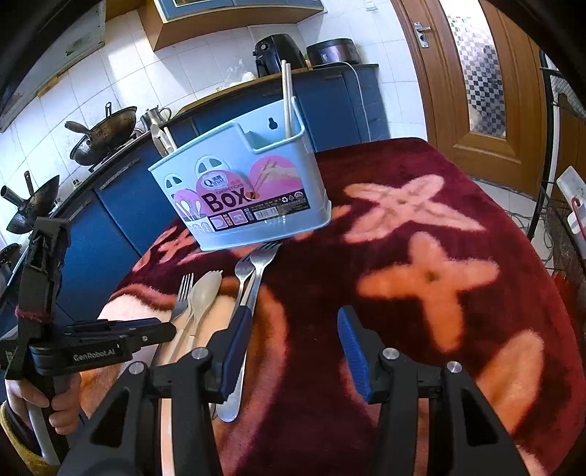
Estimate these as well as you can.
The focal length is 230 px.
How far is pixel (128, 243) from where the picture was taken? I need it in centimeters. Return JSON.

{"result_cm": 58}

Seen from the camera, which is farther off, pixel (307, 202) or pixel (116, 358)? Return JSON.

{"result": "pixel (307, 202)"}

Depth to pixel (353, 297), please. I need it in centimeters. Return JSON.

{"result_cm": 16}

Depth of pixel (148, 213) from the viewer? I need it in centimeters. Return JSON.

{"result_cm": 60}

